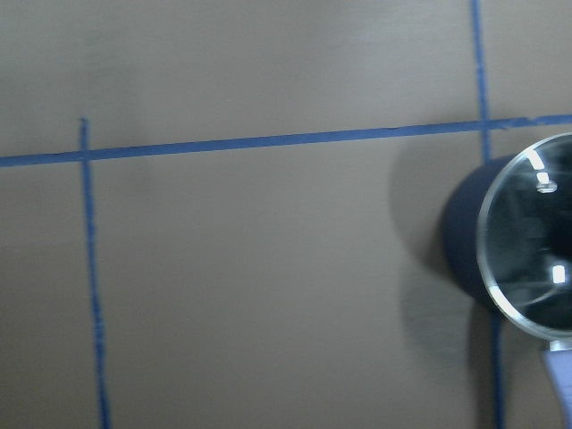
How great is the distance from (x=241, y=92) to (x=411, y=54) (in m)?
0.178

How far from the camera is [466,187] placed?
40.7 centimetres

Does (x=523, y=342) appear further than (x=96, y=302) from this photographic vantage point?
Yes

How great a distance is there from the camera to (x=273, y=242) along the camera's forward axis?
41.8 cm

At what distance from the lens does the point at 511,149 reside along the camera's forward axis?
1.425ft

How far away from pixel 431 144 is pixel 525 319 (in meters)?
0.187

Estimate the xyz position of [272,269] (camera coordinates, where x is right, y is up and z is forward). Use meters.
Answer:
(-0.014, -0.053, 0.418)

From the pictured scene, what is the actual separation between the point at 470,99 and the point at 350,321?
0.260 metres

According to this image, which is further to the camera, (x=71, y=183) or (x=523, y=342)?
(x=523, y=342)

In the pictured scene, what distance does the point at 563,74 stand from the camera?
0.437 meters

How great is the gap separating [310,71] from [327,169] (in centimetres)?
10.0

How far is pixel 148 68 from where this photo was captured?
1.341 feet

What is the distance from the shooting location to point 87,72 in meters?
0.405

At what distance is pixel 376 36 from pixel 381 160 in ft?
0.415

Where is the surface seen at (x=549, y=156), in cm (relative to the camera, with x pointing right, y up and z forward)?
(25.1, 5.7, 39.6)

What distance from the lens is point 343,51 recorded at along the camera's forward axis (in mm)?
421

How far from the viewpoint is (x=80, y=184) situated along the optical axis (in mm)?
406

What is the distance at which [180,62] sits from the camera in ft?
1.348

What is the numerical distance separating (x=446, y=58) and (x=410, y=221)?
0.172m

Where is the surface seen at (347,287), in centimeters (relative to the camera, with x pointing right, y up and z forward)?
(6.2, -7.2, 42.4)
